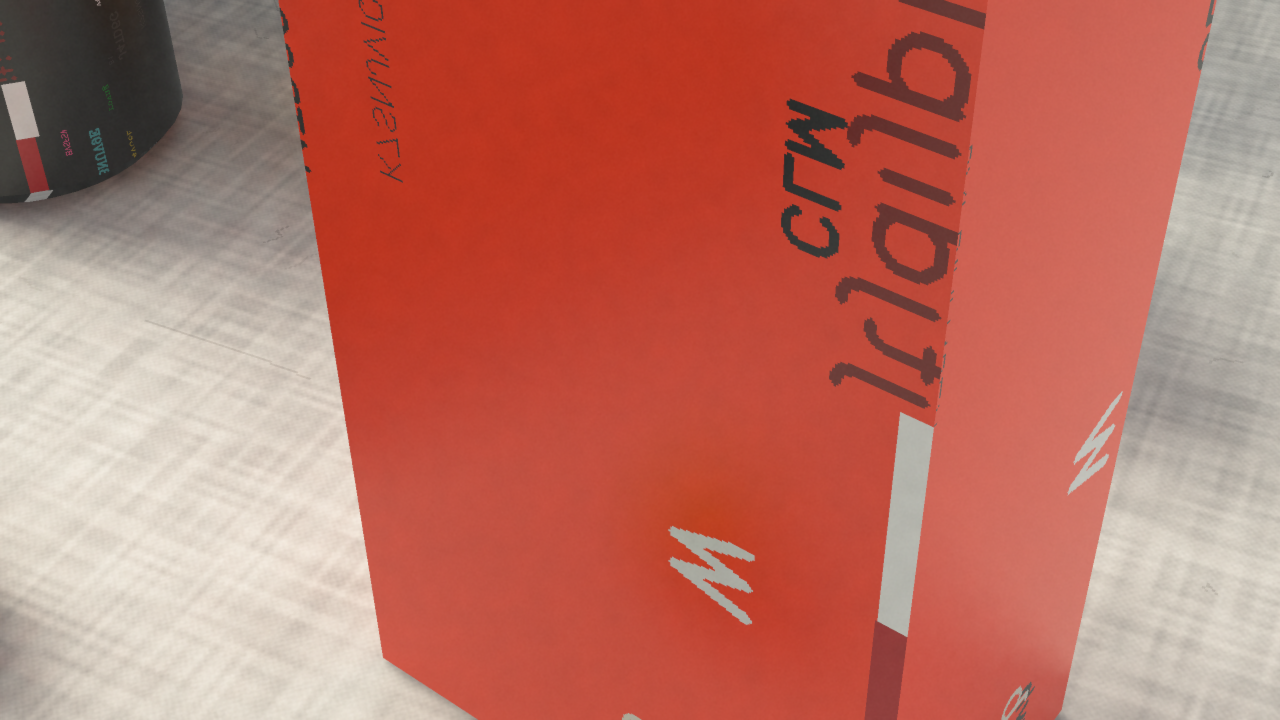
Q1. I need to know which is nearer the camera, the point at 1155,342 or the point at 981,392.
A1. the point at 981,392

Q2. From the camera, how far is the point at 1198,664? No need to be exact. Spell it out.
A2. twelve inches

Q3. How far off is the point at 540,305 from whoever took this picture? No need to be exact. Spell it out.
A3. nine inches

Q4. closer one? the point at 429,664 / the point at 542,86
A4. the point at 542,86

Q5. From the camera, how far is the point at 574,285? No need to be exact. Spell it out.
A5. nine inches

Q6. What's the as-the-crow-flies distance from the point at 1198,664 to the point at 542,86? No need to be exact. Spell it out.
A6. seven inches

Q7. Distance from the point at 429,664 to the point at 574,285? No need to be exact. Spell it out.
A7. four inches

